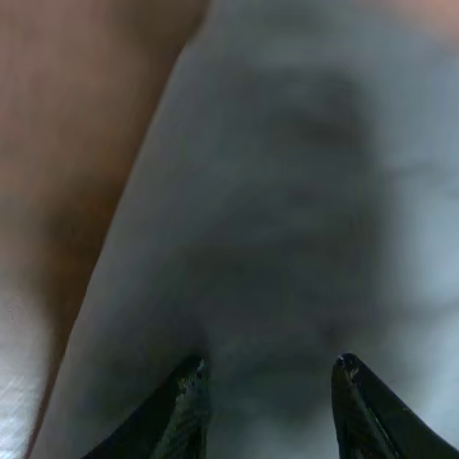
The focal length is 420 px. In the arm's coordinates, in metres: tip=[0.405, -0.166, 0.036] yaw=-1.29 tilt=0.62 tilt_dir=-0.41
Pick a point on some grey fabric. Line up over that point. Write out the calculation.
Grey fabric: pixel (384, 209)
Where the gripper would land: (219, 337)
Error right in the image ≈ 0.062 m
Error up in the image ≈ 0.041 m
Image right, in the arm's axes = (cos(yaw), sin(yaw)) = (cos(-1.29), sin(-1.29)) = (0.277, -0.961)
Image up, in the arm's axes = (-sin(yaw), cos(yaw)) = (0.961, 0.277)
Move = error right * image right + error up * image up = 0.062 * (0.277, -0.961) + 0.041 * (0.961, 0.277) = (0.057, -0.048) m
New position = tip + move = (0.405, -0.166) + (0.057, -0.048) = (0.462, -0.214) m
Distance to move = sqrt(0.057^2 + (-0.048)^2) = 0.075 m
Lined up before moving (within 0.02 m)? 0.075 >= 0.02, so no
